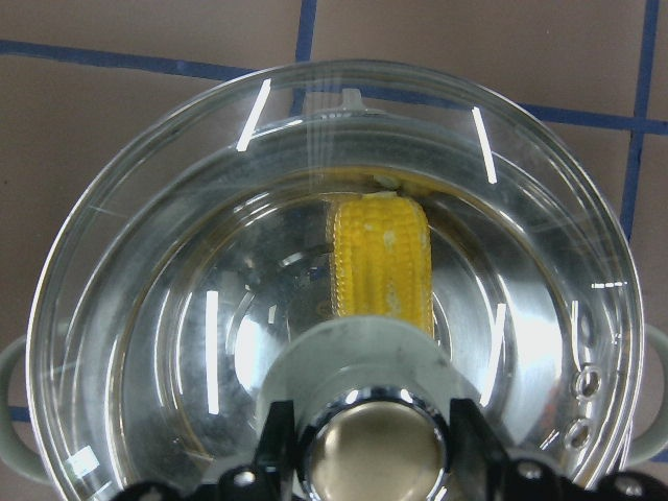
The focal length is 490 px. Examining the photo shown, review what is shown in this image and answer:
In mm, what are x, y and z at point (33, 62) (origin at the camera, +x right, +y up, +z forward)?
(-194, 121, 310)

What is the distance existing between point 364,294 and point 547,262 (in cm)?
8.2

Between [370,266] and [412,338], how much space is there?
0.077m

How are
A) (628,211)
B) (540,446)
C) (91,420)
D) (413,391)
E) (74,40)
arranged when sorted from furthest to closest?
(628,211) → (74,40) → (540,446) → (91,420) → (413,391)

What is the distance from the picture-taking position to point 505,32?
0.333 m

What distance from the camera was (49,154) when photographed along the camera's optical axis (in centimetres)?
31.4

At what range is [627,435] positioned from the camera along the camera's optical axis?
197 mm

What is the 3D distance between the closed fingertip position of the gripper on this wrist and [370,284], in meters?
0.082

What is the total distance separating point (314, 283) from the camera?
238mm

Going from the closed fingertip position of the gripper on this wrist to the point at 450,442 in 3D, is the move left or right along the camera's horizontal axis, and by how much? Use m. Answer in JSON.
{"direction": "right", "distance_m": 0.021}

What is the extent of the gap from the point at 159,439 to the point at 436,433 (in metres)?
0.123

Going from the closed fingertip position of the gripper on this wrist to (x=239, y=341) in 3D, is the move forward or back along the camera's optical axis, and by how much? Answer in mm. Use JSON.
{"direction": "forward", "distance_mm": 67}

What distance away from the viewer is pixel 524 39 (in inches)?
13.14

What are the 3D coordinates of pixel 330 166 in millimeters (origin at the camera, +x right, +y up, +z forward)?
(-2, 35, 204)

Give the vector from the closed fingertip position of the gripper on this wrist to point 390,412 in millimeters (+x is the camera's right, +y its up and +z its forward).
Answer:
(3, 13, -28)

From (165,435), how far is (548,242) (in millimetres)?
179

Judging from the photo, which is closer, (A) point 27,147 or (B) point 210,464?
(B) point 210,464

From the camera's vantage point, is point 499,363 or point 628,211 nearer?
point 499,363

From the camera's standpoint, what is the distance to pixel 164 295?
201 mm

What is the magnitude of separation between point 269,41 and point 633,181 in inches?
10.68

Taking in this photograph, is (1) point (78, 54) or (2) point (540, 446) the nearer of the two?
(2) point (540, 446)

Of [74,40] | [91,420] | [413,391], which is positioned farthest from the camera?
[74,40]

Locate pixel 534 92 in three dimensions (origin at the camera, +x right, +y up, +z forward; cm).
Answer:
(13.8, 11.0, 33.6)

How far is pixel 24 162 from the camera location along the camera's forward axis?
313 millimetres

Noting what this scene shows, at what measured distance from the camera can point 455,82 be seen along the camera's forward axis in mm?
190

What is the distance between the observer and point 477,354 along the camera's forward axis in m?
0.241

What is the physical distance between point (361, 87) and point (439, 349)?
0.107 meters
